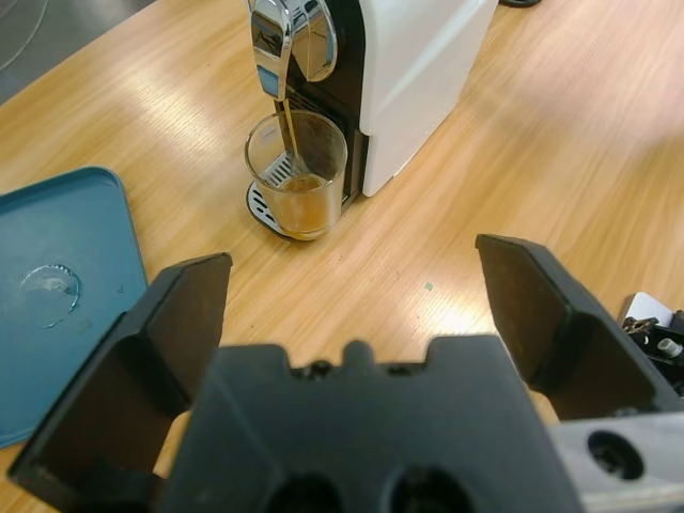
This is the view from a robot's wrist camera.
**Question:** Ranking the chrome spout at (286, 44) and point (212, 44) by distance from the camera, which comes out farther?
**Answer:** The farther one is point (212, 44).

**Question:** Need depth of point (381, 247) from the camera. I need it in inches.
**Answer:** Maybe 12.8 inches.

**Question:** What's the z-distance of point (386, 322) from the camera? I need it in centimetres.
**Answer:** Roughly 30.0 centimetres from the viewpoint.

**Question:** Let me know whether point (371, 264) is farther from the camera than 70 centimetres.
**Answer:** no

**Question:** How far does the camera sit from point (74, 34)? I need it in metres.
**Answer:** Point (74, 34) sits about 1.432 metres away.

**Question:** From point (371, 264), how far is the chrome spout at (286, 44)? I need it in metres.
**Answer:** Estimated: 0.194 metres.

